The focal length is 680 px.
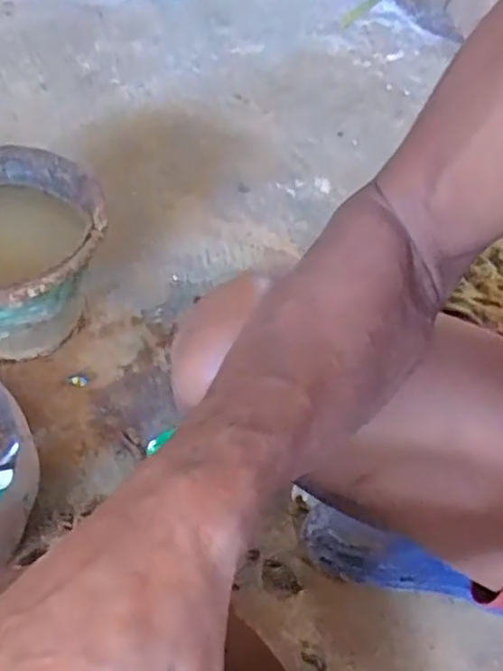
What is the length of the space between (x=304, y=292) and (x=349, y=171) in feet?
2.798

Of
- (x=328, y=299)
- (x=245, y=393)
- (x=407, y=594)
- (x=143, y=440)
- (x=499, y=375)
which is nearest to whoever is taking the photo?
(x=245, y=393)

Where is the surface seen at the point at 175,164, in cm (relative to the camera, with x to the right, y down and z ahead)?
(-11.9, -25.9, 107.8)

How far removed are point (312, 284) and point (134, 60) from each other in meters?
1.098

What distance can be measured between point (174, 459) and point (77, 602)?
0.202 feet

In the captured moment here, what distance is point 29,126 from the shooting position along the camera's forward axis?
1163 mm

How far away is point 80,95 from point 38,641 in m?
1.164

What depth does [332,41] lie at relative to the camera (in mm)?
1380

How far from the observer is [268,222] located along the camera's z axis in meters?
1.042

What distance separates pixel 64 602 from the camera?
0.193 m

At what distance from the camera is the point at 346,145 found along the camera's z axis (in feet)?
3.812

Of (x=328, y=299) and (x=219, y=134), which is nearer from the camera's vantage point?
(x=328, y=299)

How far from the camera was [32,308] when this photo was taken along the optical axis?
74.1 centimetres

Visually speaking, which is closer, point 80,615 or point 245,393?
point 80,615

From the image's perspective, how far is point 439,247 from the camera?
0.344 m

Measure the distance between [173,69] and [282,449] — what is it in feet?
3.866

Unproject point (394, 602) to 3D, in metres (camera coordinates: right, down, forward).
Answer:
(0.143, 0.267, 0.667)

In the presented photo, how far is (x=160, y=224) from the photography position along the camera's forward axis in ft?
3.263

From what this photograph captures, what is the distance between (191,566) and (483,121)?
0.669 feet

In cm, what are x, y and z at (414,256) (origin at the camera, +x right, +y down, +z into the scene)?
(7.9, -3.8, 35.2)

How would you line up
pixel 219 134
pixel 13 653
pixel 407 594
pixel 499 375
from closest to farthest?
pixel 13 653
pixel 499 375
pixel 407 594
pixel 219 134

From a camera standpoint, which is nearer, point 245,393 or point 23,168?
point 245,393

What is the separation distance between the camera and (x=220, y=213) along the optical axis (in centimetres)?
103.6
